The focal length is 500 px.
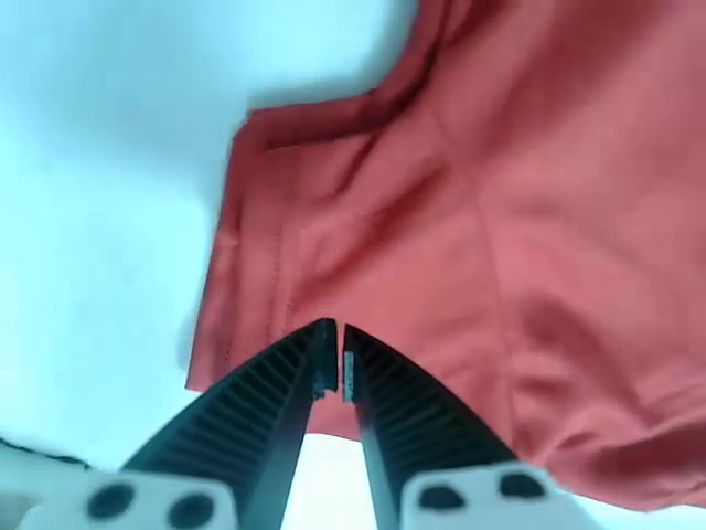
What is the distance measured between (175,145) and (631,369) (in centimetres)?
16.9

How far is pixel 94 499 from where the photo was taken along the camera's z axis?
0.233ft

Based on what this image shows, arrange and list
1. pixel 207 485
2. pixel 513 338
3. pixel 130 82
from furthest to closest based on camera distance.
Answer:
pixel 513 338 > pixel 130 82 > pixel 207 485

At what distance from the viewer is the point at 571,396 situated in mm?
182

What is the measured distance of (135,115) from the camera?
0.467 feet

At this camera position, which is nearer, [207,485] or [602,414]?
[207,485]

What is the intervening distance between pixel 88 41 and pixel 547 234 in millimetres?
142

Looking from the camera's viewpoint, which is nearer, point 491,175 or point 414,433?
point 414,433

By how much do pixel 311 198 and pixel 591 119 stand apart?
0.274ft

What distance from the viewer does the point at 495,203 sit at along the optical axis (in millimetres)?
151

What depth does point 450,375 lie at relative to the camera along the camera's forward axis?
180 mm

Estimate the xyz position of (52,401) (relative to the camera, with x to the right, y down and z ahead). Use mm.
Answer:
(-116, 50, 185)

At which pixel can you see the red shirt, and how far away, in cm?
(496, 221), 15.3 cm

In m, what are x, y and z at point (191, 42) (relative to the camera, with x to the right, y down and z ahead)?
(-0.046, -0.060, 0.134)

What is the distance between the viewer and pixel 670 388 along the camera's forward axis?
0.18 metres

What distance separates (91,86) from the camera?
0.14 m

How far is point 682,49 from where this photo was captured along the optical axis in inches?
5.22

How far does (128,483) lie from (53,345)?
0.12 m
